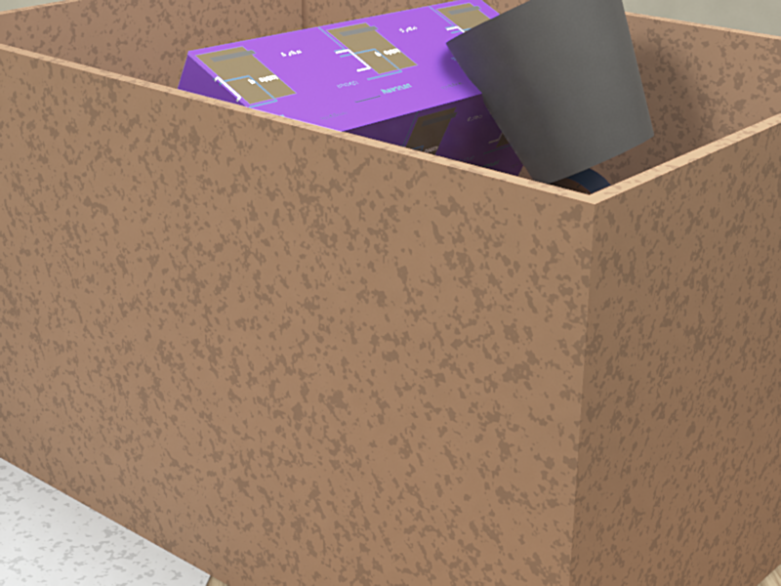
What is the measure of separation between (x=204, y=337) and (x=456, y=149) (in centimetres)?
16.0

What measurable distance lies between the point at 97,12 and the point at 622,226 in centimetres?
38.4

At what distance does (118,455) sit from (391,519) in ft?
0.562

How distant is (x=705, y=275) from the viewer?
1.656 feet

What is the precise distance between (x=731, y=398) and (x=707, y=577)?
8.1 centimetres

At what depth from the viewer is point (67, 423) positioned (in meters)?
0.674

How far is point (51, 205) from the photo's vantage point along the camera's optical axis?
2.065 ft

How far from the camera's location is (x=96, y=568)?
0.635 metres

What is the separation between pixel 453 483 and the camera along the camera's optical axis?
1.673 ft

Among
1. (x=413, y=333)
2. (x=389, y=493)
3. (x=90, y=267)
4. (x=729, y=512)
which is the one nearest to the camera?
(x=413, y=333)

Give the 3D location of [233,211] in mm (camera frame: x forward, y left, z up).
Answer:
(547, 61, 32)

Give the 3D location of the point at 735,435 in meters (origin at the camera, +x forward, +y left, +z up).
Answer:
(0.564, -0.139, -0.057)

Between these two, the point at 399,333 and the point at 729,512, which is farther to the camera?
the point at 729,512

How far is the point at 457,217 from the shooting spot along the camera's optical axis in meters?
0.471

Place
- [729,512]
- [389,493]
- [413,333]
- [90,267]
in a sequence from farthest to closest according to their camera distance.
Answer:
[90,267] > [729,512] > [389,493] > [413,333]

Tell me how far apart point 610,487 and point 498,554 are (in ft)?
0.158

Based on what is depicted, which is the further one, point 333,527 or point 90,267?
point 90,267

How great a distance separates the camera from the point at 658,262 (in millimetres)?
475

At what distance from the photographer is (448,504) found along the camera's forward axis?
0.515 metres

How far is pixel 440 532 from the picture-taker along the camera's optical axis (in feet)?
1.713

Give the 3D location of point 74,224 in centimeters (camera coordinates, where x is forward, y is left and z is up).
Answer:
(62.1, 14.0, 3.0)

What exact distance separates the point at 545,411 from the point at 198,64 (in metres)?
0.216
